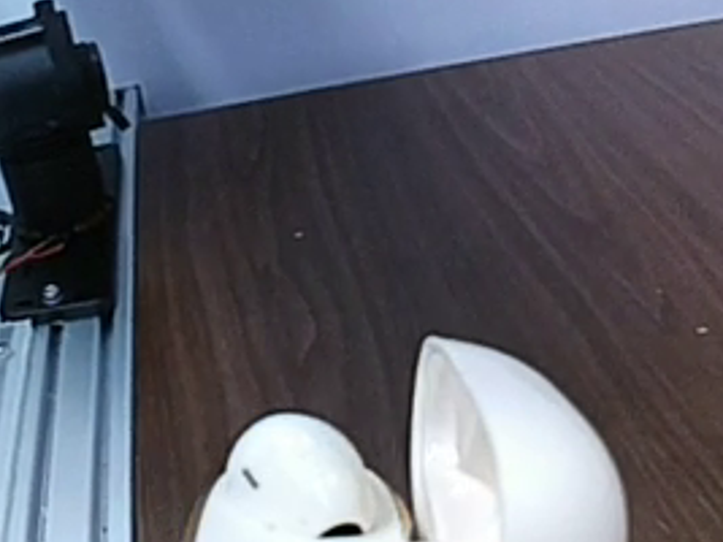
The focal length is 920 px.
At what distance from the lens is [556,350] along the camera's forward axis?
0.457m

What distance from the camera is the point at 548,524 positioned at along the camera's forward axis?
0.230ft

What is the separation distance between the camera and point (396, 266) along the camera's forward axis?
0.525m

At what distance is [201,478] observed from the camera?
40.9 centimetres

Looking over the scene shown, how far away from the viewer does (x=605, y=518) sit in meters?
0.072

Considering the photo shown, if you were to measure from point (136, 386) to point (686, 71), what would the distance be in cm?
49.2

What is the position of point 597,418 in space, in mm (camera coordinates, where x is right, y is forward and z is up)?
(109, 416, -70)

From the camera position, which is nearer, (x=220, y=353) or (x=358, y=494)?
(x=358, y=494)

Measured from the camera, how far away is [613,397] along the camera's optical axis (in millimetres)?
426

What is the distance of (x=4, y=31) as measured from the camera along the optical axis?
1.557 ft

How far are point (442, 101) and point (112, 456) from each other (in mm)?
390

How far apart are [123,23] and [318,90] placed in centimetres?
16.9

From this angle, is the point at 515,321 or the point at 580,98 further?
the point at 580,98

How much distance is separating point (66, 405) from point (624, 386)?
0.275m

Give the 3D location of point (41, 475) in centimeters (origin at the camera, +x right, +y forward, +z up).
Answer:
(-14.8, 41.1, -10.0)

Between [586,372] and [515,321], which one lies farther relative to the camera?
[515,321]

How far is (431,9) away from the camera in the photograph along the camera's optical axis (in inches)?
30.15
